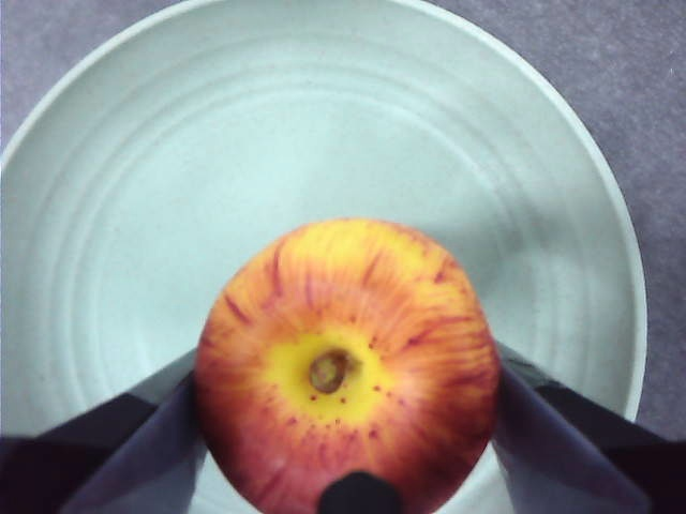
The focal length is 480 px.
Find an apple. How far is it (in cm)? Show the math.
Position in the image: (348, 356)
Endpoints: (195, 366), (498, 366)
Apparent size = 498 - 195 = 303 px
True size ≈ 6.3 cm
Distance from the camera = focal length · true size / apparent size = 480 · 6.3 / 303 = 10.0 cm
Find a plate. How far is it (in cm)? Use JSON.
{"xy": [229, 123], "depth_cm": 17.3}
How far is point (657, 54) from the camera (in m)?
0.168
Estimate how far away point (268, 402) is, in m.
0.093
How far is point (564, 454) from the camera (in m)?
0.088
